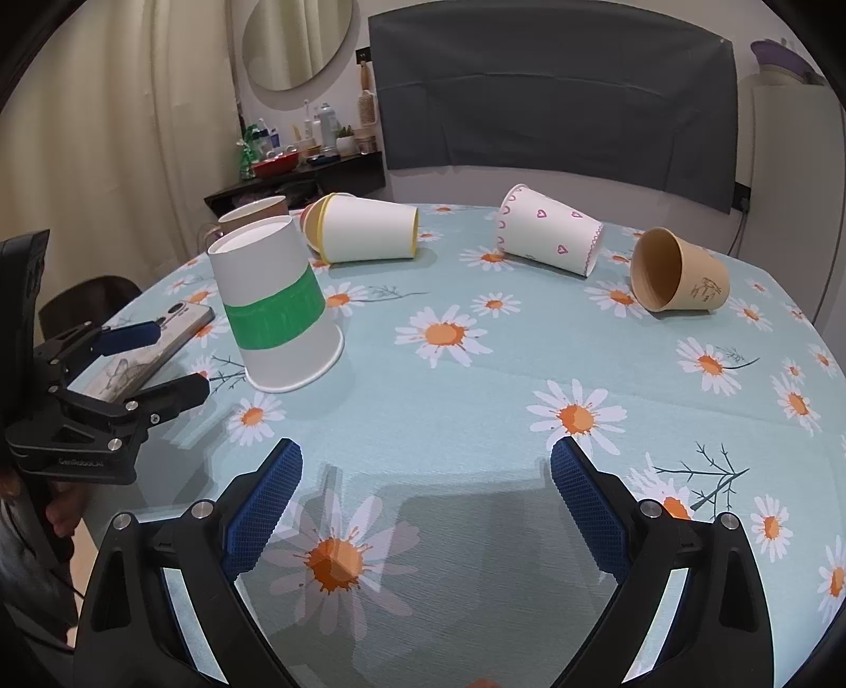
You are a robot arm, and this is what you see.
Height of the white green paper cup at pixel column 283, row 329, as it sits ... 89 millimetres.
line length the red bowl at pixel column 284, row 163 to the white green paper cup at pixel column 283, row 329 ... 985 millimetres.
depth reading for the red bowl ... 860 millimetres.
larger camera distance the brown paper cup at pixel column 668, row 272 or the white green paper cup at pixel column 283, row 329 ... The brown paper cup.
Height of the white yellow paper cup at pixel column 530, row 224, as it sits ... 63 millimetres.
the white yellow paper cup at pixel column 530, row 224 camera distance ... 258 millimetres.
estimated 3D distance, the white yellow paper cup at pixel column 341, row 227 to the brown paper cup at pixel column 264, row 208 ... 142 millimetres.
